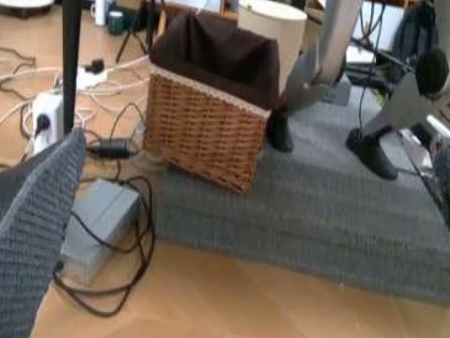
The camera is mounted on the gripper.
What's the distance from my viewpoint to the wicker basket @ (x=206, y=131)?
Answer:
Looks like 98.6 cm.
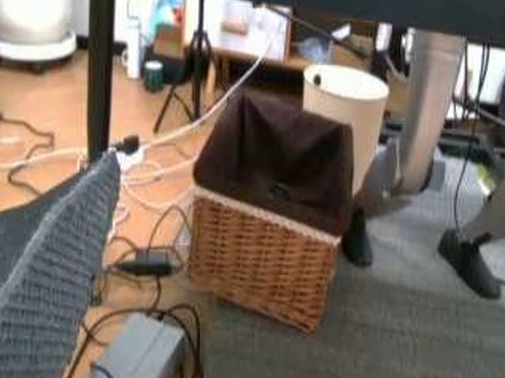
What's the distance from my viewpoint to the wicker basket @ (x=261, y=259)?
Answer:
Looks like 104.5 cm.
